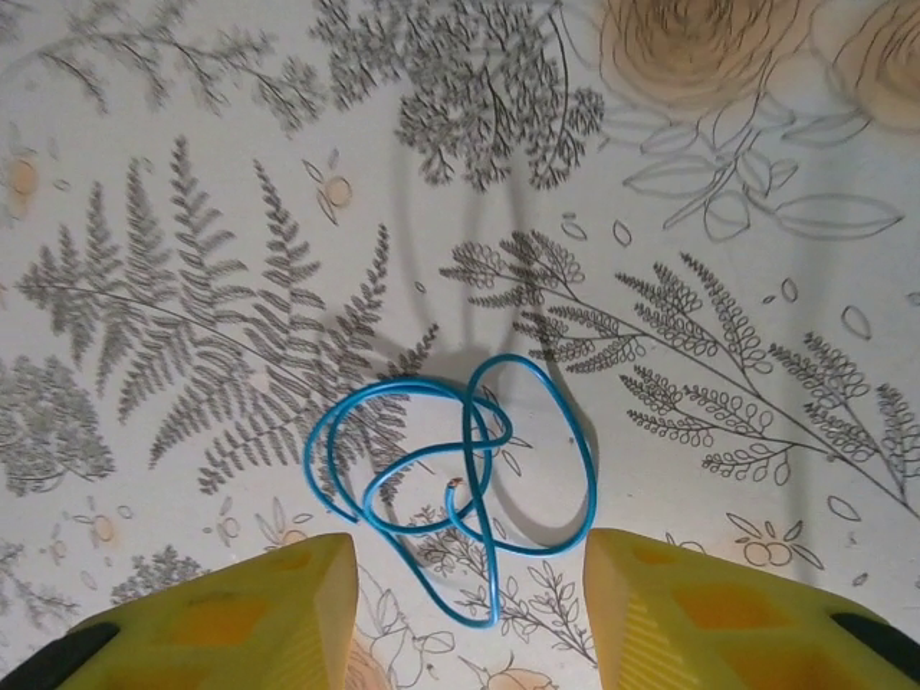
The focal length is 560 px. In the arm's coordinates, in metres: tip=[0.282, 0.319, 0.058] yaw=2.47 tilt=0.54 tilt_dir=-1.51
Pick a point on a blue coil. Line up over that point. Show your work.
Blue coil: at (460, 482)
Spot straight below the gripper: (534, 486)
Gap right in the image ~ -0.019 m
Gap up in the image ~ -0.001 m
Image right, in the arm's axes = (cos(yaw), sin(yaw)) = (cos(2.47), sin(2.47)) = (-0.783, 0.622)
Image up, in the arm's axes = (-sin(yaw), cos(yaw)) = (-0.622, -0.783)
Move = gap right * image right + gap up * image up = -0.019 * (-0.783, 0.622) + (-0.001) * (-0.622, -0.783) = (0.015, -0.011) m
Target = tip + move = (0.282, 0.319) + (0.015, -0.011) = (0.297, 0.308) m
Distance to move = sqrt(0.015**2 + (-0.011)**2) = 0.019 m
Lined up before the move (within 0.02 m)? 0.019 < 0.02, so yes
